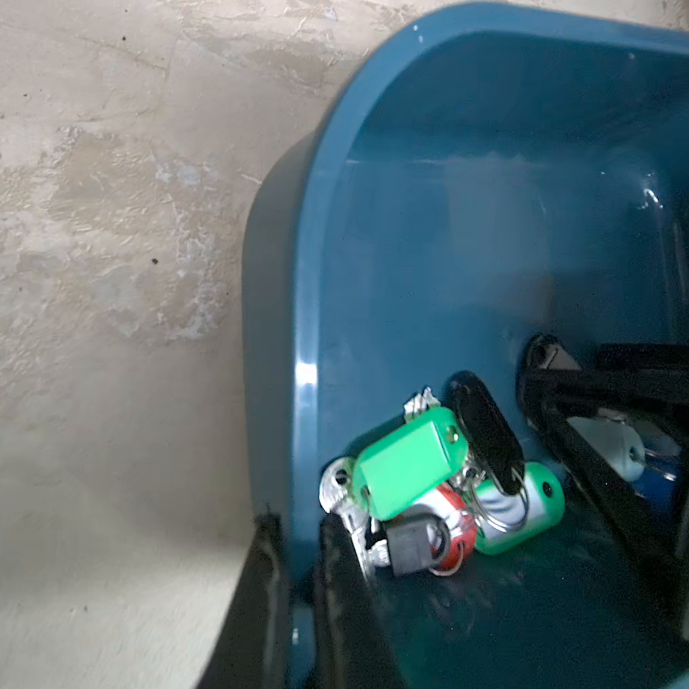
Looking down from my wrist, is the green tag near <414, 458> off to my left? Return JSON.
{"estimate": false}

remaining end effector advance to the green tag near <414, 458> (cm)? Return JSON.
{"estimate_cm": 5.2}

